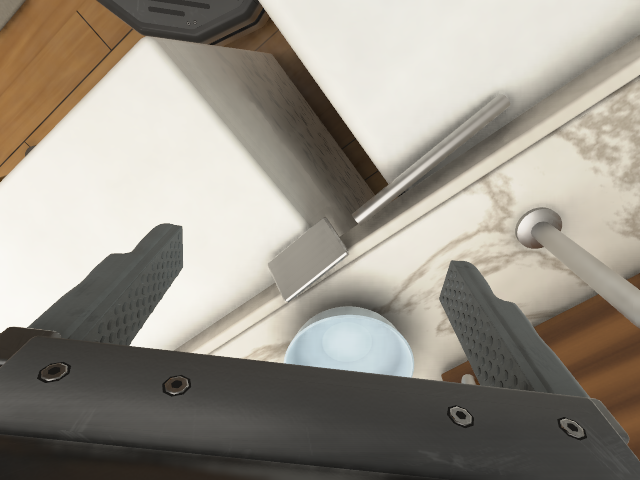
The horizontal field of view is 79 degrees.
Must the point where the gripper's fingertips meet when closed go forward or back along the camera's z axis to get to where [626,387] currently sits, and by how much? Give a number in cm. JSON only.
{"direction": "forward", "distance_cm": 17.1}

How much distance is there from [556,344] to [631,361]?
67mm

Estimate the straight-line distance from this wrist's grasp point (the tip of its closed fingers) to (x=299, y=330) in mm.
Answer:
265

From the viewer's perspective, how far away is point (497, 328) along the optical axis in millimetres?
120

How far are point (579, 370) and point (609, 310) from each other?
0.077 meters

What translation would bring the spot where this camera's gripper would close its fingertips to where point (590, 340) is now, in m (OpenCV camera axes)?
(0.272, 0.091, 0.223)

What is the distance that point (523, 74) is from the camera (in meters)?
0.382

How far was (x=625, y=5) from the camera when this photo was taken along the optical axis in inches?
14.02

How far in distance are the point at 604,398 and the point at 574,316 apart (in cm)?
10.0

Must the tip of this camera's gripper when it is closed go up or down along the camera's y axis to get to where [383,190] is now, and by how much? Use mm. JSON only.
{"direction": "up", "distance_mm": 62}

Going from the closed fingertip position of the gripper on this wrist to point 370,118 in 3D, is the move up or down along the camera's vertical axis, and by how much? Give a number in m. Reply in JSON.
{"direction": "up", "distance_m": 0.137}

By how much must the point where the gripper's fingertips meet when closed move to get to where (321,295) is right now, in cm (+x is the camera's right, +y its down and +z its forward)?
(0.3, 5.3, 27.3)

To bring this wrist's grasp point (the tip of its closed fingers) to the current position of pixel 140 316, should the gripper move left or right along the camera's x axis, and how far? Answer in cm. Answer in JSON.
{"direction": "left", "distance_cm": 5.6}

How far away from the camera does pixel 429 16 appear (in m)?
0.363

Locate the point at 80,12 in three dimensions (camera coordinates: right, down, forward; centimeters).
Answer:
(-69.0, -65.5, 111.3)

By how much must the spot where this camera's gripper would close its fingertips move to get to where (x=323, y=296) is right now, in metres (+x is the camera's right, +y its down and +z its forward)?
(0.006, 0.054, 0.273)

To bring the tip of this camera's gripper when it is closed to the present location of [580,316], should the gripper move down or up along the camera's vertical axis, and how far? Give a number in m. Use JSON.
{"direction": "down", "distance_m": 0.072}

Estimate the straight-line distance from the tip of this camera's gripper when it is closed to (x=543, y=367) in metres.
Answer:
0.089

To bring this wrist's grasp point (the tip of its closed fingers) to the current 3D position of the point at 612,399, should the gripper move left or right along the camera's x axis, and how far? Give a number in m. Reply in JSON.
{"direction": "right", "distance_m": 0.255}

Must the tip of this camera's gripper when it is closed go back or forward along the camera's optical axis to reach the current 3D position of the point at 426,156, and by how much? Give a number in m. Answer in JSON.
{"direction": "forward", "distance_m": 0.233}
